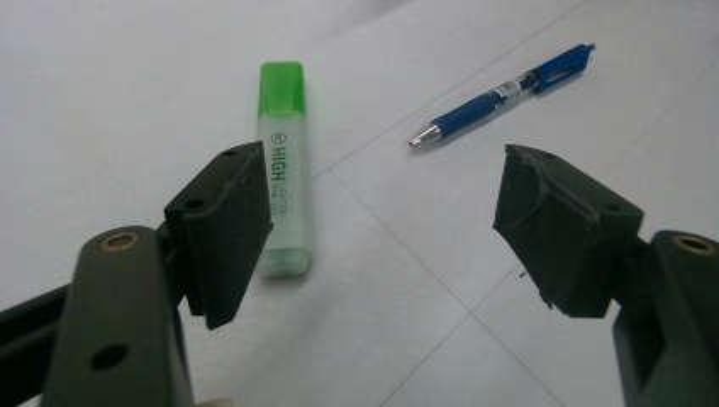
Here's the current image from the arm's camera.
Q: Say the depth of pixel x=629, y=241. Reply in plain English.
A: The z-distance from the camera to pixel x=629, y=241 is 0.076 metres.
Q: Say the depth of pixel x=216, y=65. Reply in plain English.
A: The z-distance from the camera to pixel x=216, y=65 is 0.217 metres.
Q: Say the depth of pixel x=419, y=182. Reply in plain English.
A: The z-distance from the camera to pixel x=419, y=182 is 0.181 metres.
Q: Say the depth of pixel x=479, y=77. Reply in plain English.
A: The z-distance from the camera to pixel x=479, y=77 is 0.221 metres.
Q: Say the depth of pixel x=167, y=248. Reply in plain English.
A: The z-distance from the camera to pixel x=167, y=248 is 0.078 metres.
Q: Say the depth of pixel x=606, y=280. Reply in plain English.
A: The z-distance from the camera to pixel x=606, y=280 is 0.080 metres.
